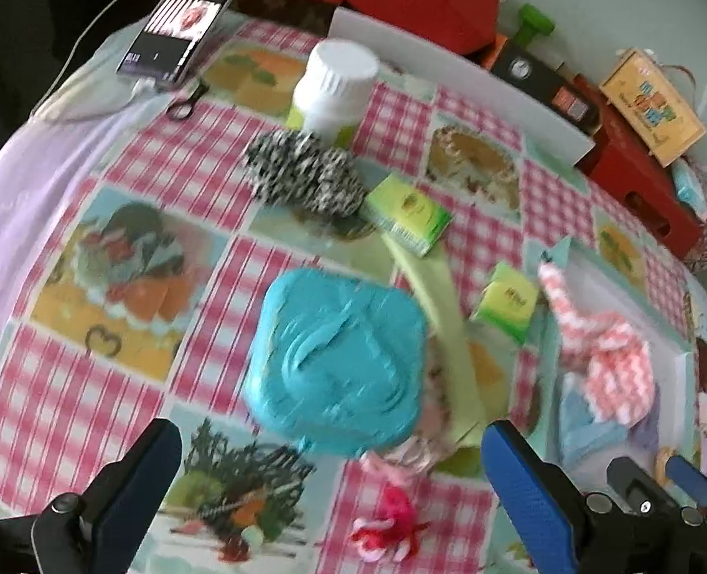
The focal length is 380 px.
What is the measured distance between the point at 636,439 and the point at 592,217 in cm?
28.0

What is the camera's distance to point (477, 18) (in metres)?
0.40

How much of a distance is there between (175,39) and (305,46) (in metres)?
0.15

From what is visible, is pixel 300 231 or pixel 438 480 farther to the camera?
pixel 300 231

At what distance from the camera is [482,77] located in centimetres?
43.6

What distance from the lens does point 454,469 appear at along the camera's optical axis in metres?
0.25

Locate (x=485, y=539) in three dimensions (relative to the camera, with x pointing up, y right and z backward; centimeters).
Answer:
(-18.6, 10.3, -22.9)

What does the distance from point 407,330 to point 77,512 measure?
156 mm

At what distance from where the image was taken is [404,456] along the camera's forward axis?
228mm

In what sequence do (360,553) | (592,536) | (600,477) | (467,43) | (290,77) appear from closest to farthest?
(592,536)
(360,553)
(600,477)
(290,77)
(467,43)

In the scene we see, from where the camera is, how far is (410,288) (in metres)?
0.29

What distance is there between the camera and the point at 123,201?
0.25 m

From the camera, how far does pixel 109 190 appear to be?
9.64 inches

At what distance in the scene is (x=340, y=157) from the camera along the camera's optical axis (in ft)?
0.90

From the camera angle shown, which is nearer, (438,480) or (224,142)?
(438,480)

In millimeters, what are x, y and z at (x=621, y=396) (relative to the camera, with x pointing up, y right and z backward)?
(-88, 235, -263)

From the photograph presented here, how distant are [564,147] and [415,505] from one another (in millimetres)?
513
